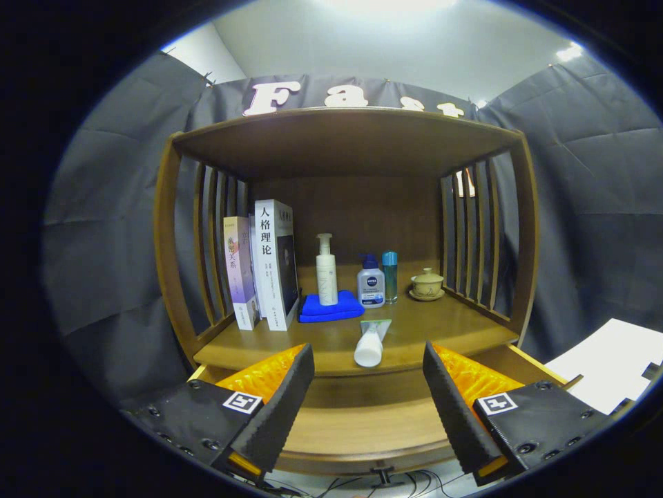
[request] how much further is pixel (428, 316) than pixel (400, 124) from the cam
[reply] roughly 12.3 cm
[request] What distance is pixel (404, 291) from the camera at?
[reply] roughly 59.2 cm
[request] pixel (465, 253) or pixel (398, 289) nearer to camera
[reply] pixel (465, 253)
[request] How far away does pixel (352, 220) sit from the point where this was shot?
[reply] roughly 59.2 cm
[request] I'm checking: pixel (315, 288) further than 100 cm from the camera? Write 1 for yes and 0 for no.
[reply] 0
[request] Estimate the distance that separates pixel (398, 289) and pixel (404, 291).
[reply] roughly 1.7 cm
